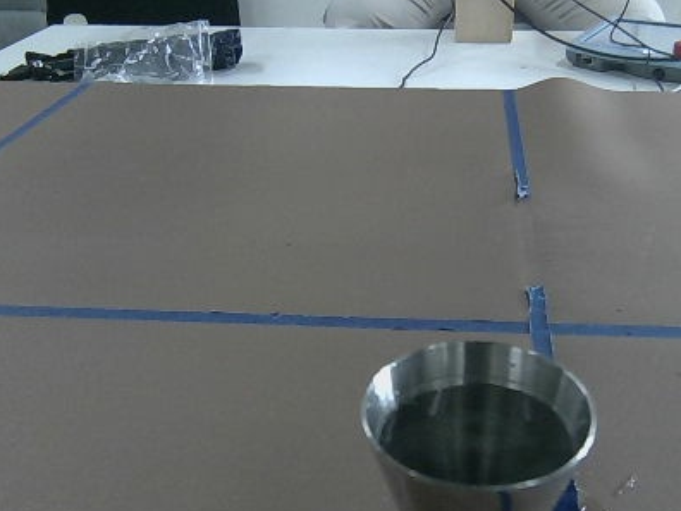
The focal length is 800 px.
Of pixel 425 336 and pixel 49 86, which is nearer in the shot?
pixel 425 336

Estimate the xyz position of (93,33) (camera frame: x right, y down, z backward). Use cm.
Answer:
(-41.8, -37.7, -142.4)

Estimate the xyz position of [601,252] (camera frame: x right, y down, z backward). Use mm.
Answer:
(152, -2, -458)

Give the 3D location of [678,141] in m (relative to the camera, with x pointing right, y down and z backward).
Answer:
(0.263, -0.089, -0.610)

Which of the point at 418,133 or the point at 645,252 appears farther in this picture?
the point at 418,133

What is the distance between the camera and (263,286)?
44.0cm

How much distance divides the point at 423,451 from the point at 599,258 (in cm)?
30.6

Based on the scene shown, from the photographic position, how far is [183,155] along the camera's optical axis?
0.622 metres

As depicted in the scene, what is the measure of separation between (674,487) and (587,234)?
0.213 m

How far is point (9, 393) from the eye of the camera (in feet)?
1.207

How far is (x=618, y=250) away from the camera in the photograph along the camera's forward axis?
18.08 inches

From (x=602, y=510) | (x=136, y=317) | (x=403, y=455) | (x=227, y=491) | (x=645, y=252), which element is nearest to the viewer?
(x=403, y=455)

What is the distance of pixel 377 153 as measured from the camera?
0.607m

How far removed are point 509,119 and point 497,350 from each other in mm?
525

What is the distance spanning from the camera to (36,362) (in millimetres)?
389

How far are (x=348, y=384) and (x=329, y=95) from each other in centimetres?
43.4

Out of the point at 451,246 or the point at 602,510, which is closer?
the point at 602,510

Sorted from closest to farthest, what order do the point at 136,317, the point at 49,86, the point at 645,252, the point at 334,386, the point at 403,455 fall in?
1. the point at 403,455
2. the point at 334,386
3. the point at 136,317
4. the point at 645,252
5. the point at 49,86

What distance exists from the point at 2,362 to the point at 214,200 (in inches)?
7.60

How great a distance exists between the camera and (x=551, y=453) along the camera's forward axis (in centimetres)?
16.3

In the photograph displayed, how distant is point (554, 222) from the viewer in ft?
1.624

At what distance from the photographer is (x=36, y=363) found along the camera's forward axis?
38.7cm

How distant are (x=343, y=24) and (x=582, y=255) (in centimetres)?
112.5
